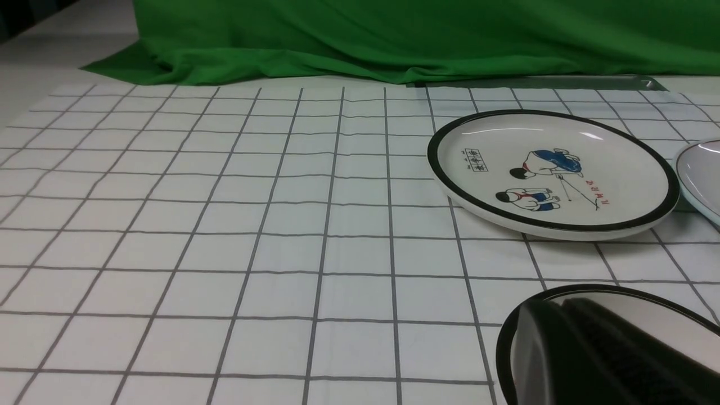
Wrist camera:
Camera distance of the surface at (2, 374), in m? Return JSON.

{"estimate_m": 0.265}

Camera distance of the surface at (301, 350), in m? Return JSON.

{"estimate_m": 0.280}

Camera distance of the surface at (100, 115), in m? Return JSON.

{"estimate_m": 0.521}

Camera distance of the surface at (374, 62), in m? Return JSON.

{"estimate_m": 0.607}

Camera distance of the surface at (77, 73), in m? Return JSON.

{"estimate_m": 0.614}

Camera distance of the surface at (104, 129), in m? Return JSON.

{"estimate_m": 0.495}

